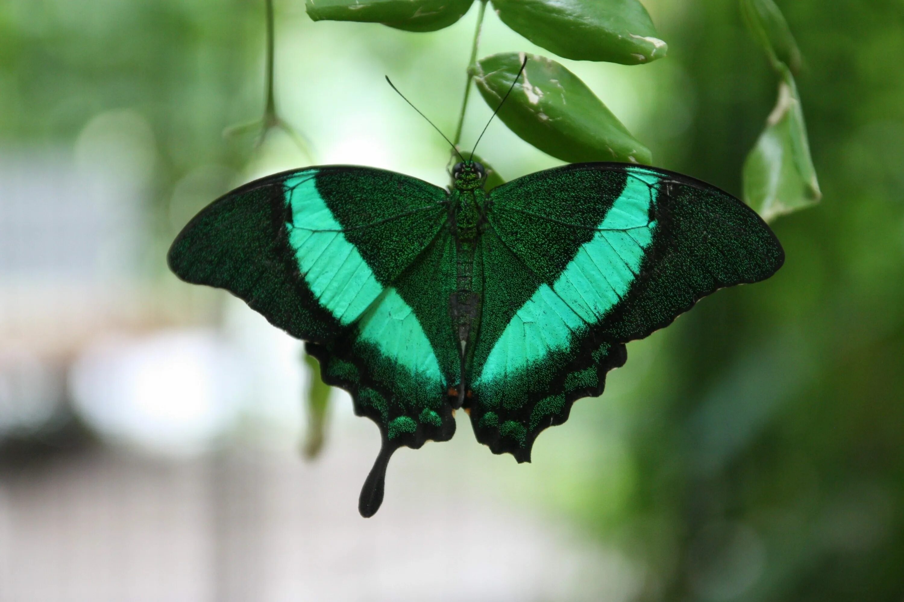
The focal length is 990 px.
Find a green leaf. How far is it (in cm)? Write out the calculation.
Position in the image: (555, 110)
Edge pixels: (477, 63), (647, 163)
Apparent size = sqrt((647 - 477)^2 + (163 - 63)^2) = 197 px
Physical size ≈ 2.9 cm
Distance = focal length * physical size / apparent size = 990 * 2.9 / 197 = 14.6 cm
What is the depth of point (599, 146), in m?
0.14
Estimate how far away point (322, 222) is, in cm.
16.4
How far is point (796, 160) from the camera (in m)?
0.16
